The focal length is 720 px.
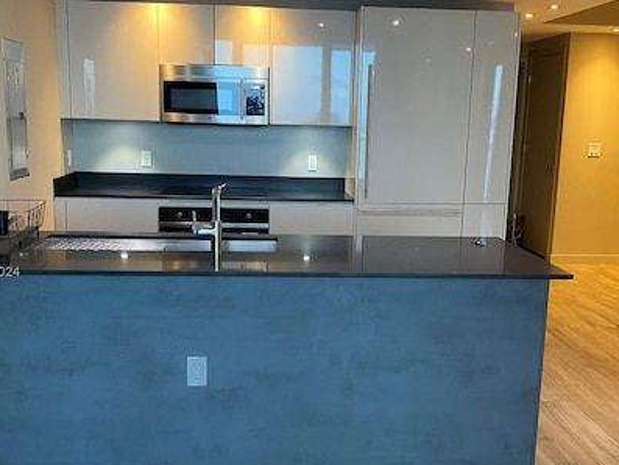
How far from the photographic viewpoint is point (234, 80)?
4.82 metres

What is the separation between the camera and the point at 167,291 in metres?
2.66

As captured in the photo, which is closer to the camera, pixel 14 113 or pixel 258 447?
pixel 258 447

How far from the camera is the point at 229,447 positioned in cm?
278

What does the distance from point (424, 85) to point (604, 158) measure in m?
3.23

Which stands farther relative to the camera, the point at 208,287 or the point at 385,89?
the point at 385,89

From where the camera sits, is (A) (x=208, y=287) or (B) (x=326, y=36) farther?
(B) (x=326, y=36)

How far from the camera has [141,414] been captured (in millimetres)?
2728

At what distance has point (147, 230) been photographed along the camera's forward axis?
478 cm

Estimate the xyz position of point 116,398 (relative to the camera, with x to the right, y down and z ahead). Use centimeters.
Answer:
(-73, 63, 271)

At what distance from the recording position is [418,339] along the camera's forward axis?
2780 mm

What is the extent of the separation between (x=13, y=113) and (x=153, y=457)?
2.01 meters

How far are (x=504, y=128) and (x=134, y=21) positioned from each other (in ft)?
8.17

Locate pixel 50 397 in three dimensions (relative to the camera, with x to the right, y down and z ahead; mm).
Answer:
(-970, 618, 2688)

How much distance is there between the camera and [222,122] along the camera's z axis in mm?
4870

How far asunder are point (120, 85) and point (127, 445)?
277cm

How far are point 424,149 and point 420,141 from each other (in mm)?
59

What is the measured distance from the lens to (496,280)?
2.75 m

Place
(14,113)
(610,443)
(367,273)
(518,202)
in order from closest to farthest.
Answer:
(367,273) < (610,443) < (14,113) < (518,202)

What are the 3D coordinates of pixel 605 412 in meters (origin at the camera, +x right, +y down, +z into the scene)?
(1.49, 0.91, 3.57)

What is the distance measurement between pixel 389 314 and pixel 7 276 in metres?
1.41

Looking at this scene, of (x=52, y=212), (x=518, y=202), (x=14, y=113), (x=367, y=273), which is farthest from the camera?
(x=518, y=202)

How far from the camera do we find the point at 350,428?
9.22ft
